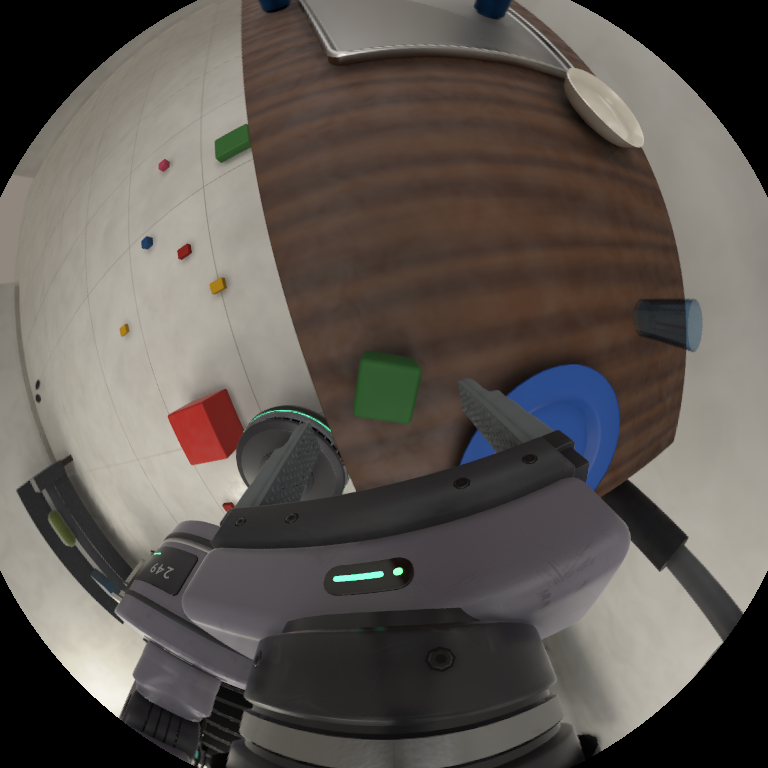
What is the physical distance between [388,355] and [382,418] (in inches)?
2.30

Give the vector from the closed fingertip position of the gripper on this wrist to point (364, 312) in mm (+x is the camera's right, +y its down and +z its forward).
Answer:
(-20, -91, 51)

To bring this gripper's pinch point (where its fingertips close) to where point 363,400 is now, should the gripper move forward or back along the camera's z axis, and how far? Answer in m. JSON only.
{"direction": "forward", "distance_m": 0.021}

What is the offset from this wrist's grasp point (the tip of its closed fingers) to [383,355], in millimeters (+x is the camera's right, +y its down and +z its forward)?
(-2, -49, 42)

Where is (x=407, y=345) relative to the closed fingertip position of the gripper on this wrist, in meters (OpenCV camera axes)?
(0.021, -0.061, 0.060)

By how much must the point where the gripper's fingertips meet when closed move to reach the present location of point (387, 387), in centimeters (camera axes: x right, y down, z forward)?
(0.1, -2.1, 1.9)

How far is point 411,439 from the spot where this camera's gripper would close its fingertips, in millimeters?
98

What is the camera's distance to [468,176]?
0.644 ft

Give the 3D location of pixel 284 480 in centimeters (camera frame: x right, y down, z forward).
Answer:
(-5.2, 5.1, 12.2)

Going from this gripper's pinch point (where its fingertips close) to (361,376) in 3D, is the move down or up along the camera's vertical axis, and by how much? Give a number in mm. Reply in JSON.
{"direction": "up", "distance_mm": 30}

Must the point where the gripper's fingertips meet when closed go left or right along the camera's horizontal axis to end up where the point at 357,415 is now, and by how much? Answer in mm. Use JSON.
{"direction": "left", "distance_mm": 23}

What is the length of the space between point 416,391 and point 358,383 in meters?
0.047

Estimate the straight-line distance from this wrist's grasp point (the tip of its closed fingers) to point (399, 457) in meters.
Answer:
0.110

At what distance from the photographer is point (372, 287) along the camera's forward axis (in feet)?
0.752

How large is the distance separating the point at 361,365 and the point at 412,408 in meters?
0.054

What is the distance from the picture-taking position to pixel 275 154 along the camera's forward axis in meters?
0.184

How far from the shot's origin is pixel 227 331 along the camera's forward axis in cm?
93.0

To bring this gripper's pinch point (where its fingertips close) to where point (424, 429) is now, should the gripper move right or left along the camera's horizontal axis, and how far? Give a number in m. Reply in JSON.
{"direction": "right", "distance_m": 0.041}

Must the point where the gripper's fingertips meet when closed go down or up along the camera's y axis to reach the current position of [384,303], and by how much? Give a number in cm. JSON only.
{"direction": "up", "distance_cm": 10.0}

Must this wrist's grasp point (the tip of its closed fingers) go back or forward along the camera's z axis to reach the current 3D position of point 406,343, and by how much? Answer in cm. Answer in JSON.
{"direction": "forward", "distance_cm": 6.0}
